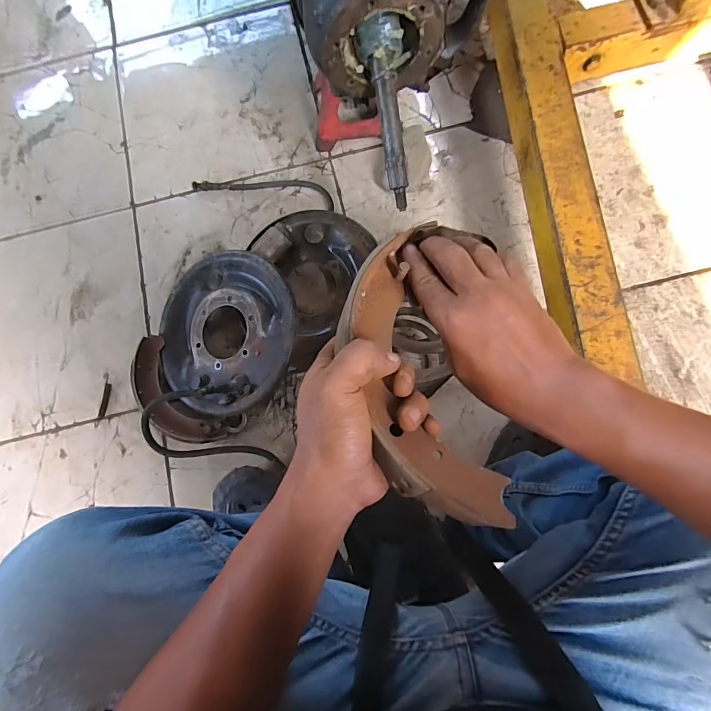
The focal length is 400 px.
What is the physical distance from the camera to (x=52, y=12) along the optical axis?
87.4cm

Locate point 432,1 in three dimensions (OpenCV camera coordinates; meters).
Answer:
(0.081, -0.373, 0.419)

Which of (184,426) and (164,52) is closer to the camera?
(184,426)

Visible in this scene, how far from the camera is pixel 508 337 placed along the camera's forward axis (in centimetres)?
25.4

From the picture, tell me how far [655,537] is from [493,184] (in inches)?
25.82

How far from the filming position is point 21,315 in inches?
29.17

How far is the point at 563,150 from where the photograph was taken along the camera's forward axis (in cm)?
57.7

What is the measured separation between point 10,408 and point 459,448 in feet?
2.628

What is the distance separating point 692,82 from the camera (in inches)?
29.16

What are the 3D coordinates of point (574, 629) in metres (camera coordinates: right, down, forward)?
(0.167, 0.209, 0.302)

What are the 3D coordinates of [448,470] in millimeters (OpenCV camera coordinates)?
(60, 75, 258)

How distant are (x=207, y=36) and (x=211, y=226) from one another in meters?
0.444

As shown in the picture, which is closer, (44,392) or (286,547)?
(286,547)

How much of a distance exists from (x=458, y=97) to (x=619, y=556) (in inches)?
32.59

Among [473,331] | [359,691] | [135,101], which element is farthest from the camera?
[135,101]

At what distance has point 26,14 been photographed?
0.871m

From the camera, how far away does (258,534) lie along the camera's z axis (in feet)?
0.764

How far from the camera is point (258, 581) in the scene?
8.68 inches

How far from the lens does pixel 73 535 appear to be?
263mm

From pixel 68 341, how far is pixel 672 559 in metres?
0.903

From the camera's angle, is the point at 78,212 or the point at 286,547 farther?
the point at 78,212

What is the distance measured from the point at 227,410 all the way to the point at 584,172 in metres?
0.647

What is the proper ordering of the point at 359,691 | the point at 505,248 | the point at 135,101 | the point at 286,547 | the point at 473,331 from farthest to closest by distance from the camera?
the point at 135,101 → the point at 505,248 → the point at 359,691 → the point at 473,331 → the point at 286,547
